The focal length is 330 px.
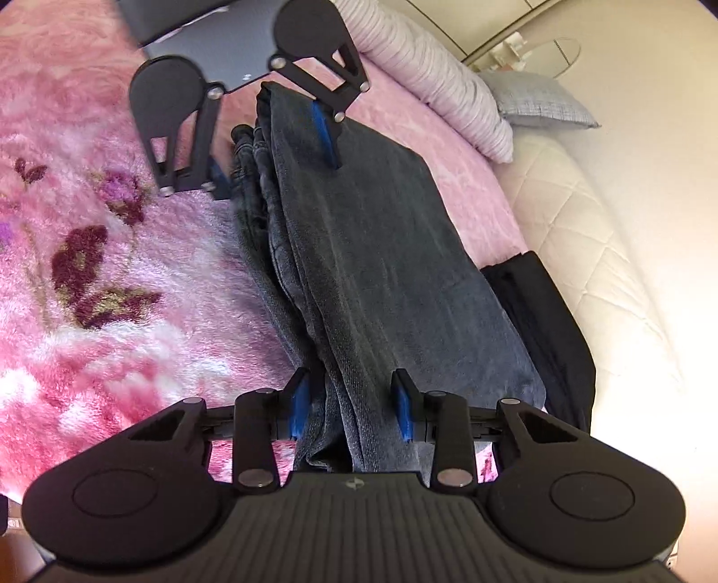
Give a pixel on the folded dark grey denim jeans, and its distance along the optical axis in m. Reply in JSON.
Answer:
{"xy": [382, 269], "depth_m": 0.213}

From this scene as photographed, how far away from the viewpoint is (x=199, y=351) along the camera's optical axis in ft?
0.52

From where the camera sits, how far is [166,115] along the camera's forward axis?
5.15 inches

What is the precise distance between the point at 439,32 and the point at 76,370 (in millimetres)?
2452

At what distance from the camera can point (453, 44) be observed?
1617 millimetres

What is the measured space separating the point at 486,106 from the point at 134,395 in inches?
44.31

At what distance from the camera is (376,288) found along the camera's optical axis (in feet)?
0.66

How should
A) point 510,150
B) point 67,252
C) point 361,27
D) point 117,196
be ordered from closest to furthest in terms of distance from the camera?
point 67,252, point 117,196, point 361,27, point 510,150

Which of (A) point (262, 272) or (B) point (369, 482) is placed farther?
(A) point (262, 272)

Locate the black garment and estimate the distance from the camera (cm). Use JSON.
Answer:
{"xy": [547, 332], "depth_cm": 47.2}

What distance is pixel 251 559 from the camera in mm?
38

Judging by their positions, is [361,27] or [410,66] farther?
[410,66]

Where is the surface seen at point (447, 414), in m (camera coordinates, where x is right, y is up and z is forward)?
(0.025, -0.028, 0.086)

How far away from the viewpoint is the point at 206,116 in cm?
14.6

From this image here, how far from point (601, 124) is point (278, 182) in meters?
1.35

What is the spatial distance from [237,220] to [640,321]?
0.77m

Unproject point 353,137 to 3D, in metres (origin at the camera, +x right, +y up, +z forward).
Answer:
(-0.001, 0.156, 0.275)

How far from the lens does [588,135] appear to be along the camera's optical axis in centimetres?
89.6

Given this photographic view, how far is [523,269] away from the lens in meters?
0.52
